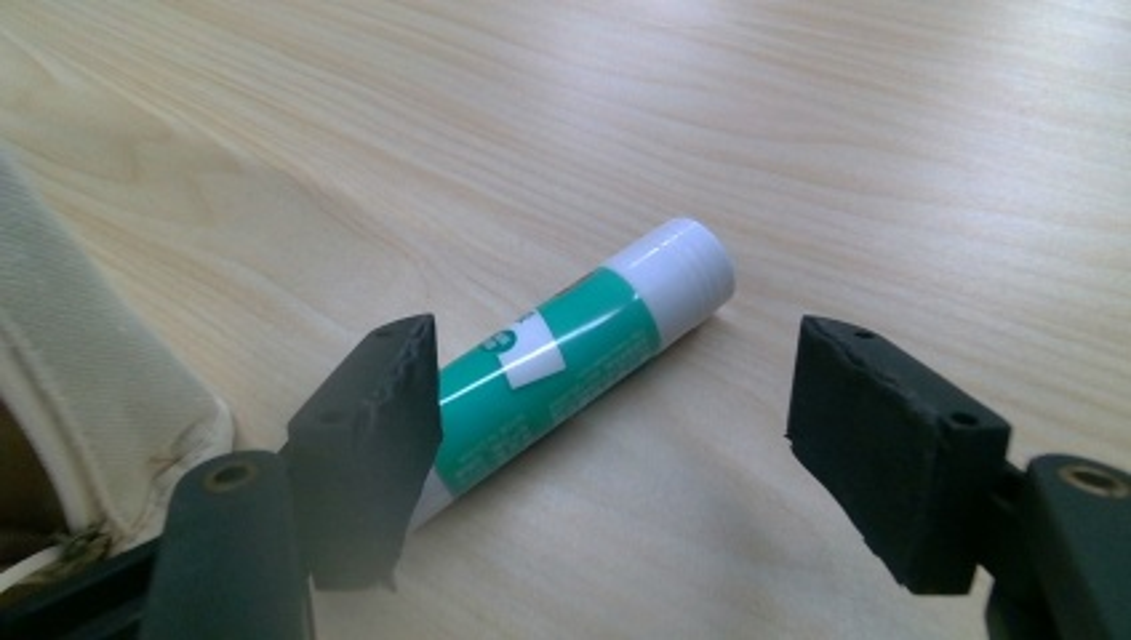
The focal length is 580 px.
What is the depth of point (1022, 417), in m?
0.136
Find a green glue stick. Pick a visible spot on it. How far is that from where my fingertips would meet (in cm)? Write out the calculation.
Where the fingertips would meet: at (610, 364), depth: about 11.2 cm
Green glue stick: at (540, 369), depth: about 12.3 cm
Forward = object depth - fingertip depth = 12.3 - 11.2 = 1.1 cm
Right of the fingertips: about -1.4 cm
Down from the fingertips: about 0.2 cm
Straight-line distance = sqrt(forward^2 + right^2 + down^2) = sqrt(1.1^2 + (-1.4)^2 + 0.2^2) = 1.8 cm
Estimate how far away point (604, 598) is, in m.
0.119
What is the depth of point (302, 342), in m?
0.159
